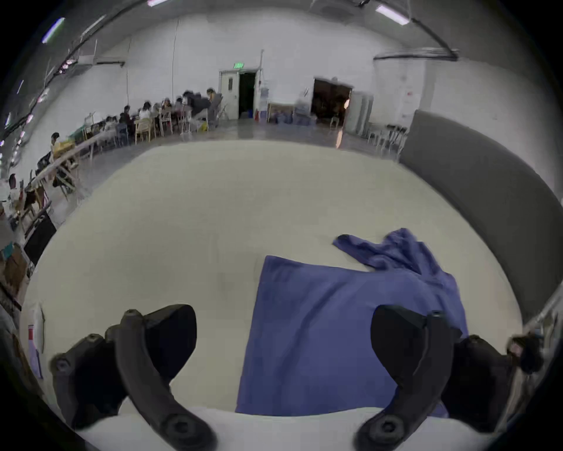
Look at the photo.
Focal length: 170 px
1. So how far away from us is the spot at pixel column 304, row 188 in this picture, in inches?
21.1 inches
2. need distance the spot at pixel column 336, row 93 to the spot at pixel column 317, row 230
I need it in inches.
297.0 inches
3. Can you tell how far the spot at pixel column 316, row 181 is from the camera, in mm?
586 millimetres
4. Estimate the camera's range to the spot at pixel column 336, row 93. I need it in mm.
5182 millimetres
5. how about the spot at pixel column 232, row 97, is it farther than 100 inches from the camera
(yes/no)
Yes
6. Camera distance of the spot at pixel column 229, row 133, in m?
3.575 metres
